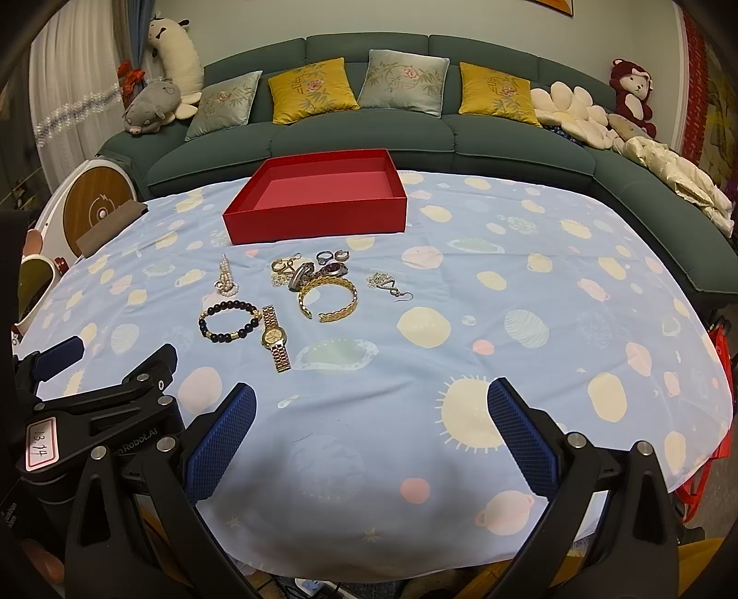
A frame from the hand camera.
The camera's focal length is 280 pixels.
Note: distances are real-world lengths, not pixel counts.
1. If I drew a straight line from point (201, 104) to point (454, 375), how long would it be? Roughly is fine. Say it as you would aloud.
one hundred eighty-one centimetres
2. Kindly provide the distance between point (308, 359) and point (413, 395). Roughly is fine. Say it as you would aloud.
nine centimetres
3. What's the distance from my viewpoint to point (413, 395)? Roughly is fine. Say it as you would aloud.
twenty centimetres
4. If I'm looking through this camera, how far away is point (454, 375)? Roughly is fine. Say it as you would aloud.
twenty-one centimetres
